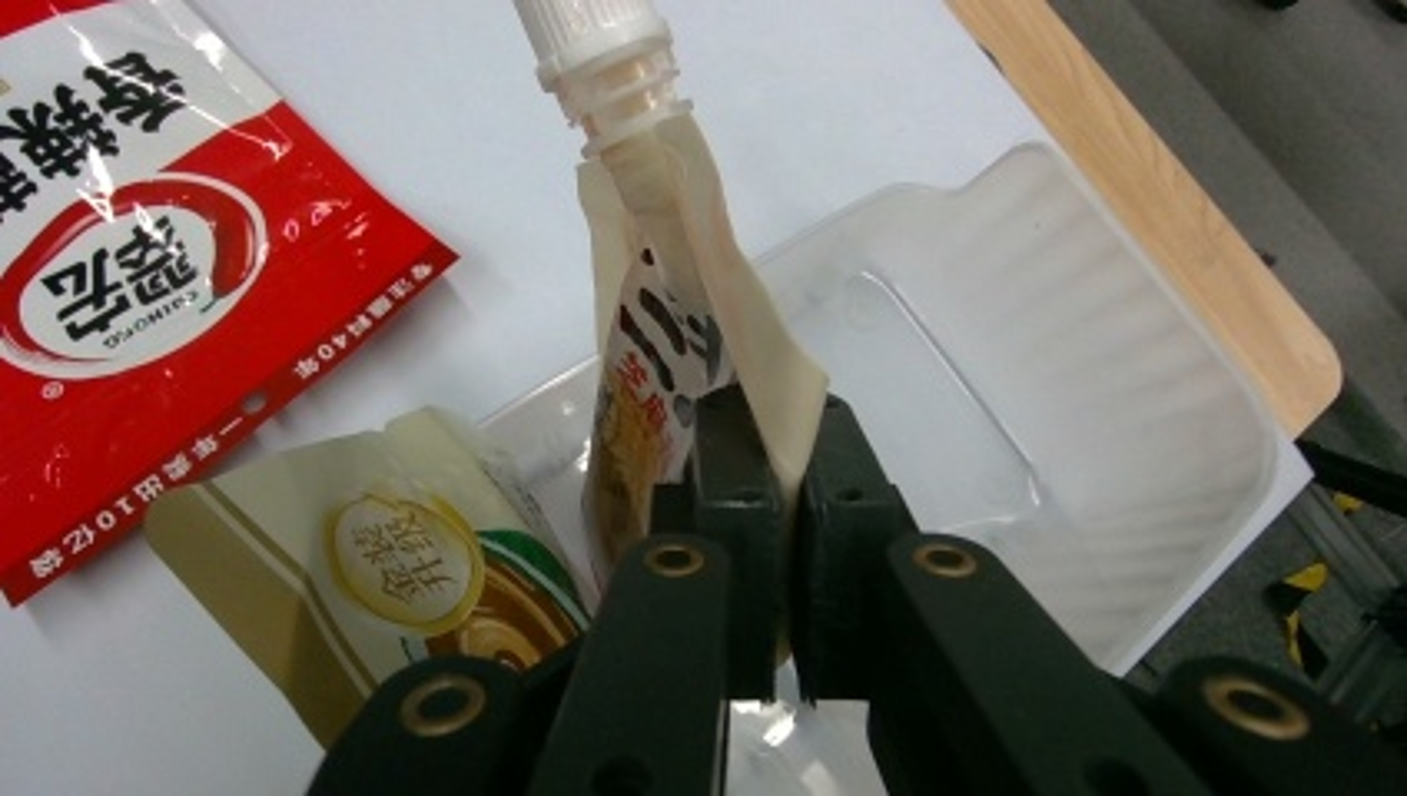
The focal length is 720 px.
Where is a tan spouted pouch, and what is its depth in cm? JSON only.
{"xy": [363, 555], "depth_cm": 9.9}
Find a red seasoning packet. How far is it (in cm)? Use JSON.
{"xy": [214, 260], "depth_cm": 24.3}
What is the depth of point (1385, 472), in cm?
101.0
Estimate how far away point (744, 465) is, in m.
0.09
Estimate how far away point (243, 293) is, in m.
0.24
